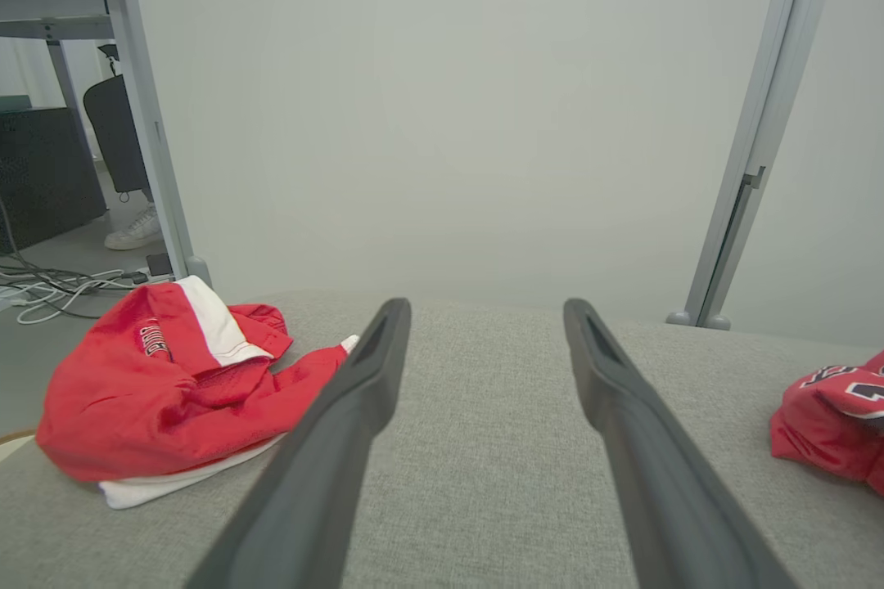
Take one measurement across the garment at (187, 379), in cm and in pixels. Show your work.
Physical size: about 15.3 cm
Edges: (104, 491), (244, 305)
Size in pixels = sqrt((244 - 104)^2 + (491 - 305)^2) = 233 px
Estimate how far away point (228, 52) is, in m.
0.628
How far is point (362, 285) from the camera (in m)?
0.778
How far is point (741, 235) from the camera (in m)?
0.647
